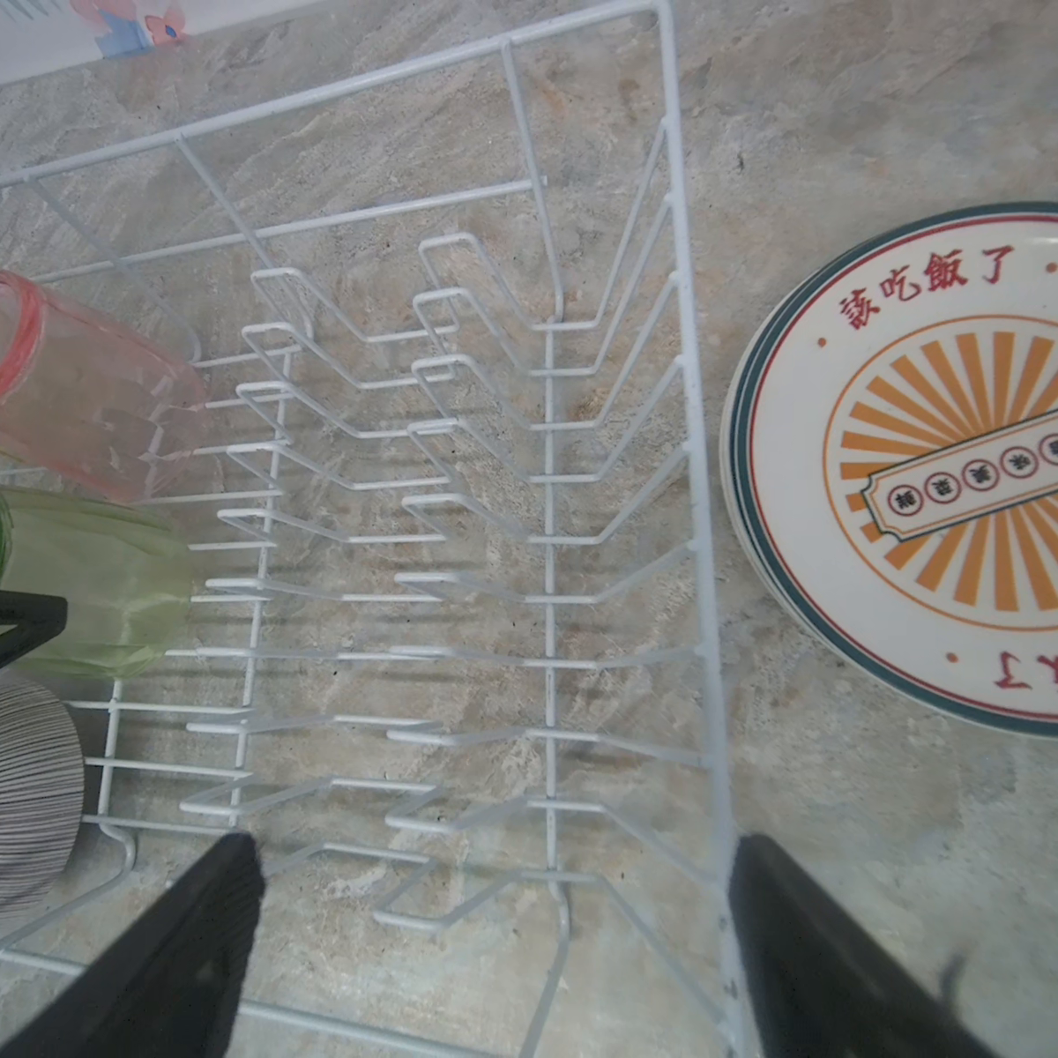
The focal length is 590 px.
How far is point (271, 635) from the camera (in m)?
0.314
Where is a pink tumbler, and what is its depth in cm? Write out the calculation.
Position in the image: (90, 402)
Opposite edges: (27, 455), (99, 315)
Size in pixels = √((99 - 27)² + (455 - 315)²) = 157 px
Physical size ≈ 6.9 cm
Depth = focal length · physical size / size in pixels = 590 · 6.9 / 157 = 25.9 cm
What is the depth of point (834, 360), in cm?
23.9
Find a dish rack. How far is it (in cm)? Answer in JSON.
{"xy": [454, 468], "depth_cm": 30.7}
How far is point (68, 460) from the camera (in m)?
0.283
